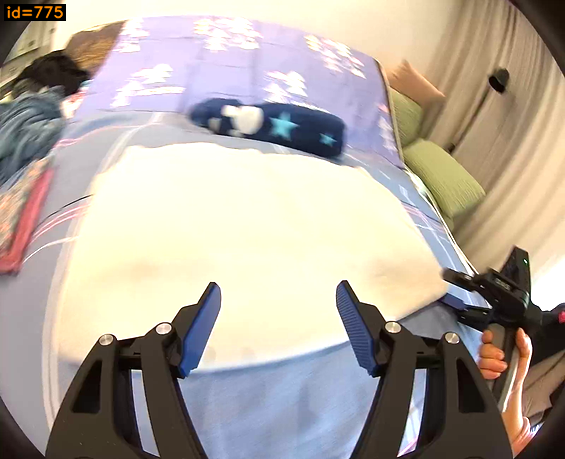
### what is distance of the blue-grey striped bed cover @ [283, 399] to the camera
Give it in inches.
That's 4.8in.

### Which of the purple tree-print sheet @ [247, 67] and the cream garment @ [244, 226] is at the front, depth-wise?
The cream garment is nearer the lens.

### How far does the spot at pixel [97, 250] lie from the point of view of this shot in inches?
That's 5.8in.

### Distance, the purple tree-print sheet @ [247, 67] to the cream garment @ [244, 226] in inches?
32.6in or so.

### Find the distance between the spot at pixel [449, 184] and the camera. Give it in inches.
Maybe 33.0in.

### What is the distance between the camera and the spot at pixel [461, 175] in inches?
Estimated at 32.1in.

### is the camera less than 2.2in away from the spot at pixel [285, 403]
No.

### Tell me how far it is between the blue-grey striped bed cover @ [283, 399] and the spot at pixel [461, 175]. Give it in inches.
roughly 49.1in

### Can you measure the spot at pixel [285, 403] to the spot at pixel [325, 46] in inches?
Estimated: 54.6in.

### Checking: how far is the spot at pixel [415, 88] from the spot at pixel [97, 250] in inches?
Looks like 63.7in.

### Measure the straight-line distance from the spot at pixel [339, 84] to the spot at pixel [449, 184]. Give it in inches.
About 29.5in apart.

